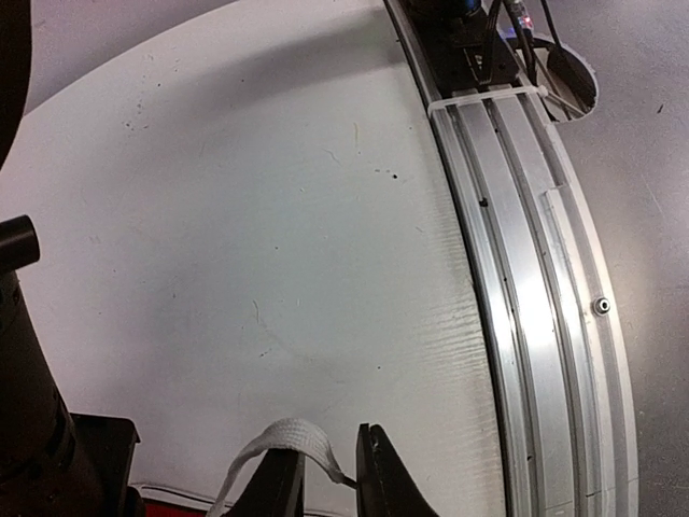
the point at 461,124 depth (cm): 25
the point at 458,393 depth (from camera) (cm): 21
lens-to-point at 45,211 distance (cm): 35
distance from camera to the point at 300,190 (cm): 27
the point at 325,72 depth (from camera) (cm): 30
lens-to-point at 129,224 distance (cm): 30
